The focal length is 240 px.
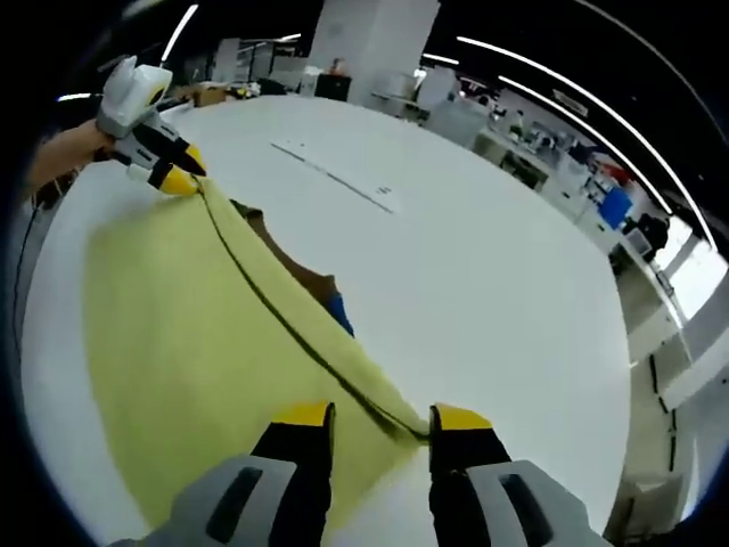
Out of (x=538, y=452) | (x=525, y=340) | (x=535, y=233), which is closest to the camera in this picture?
(x=538, y=452)

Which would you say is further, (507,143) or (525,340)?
(507,143)

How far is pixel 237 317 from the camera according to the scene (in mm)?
143

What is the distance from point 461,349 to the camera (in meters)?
0.177

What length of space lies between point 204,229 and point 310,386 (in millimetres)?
181

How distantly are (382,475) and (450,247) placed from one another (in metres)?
0.229

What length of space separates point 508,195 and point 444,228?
32.4cm

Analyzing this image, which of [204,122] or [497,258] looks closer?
[497,258]

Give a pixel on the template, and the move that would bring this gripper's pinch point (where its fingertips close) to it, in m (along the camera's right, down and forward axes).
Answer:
[291, 268], offset (-0.079, -0.075, 0.054)

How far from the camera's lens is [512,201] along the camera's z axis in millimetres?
448

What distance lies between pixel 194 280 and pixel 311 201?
0.518ft

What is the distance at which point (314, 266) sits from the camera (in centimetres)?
19.4

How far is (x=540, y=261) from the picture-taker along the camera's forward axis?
30.9 cm

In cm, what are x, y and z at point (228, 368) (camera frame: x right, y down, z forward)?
(-8.9, 4.5, 12.1)

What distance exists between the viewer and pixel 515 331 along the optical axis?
20.4 centimetres

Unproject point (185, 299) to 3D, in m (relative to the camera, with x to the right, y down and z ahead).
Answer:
(-0.143, 0.004, 0.139)

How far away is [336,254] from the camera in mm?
209

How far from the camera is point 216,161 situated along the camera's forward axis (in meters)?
0.288
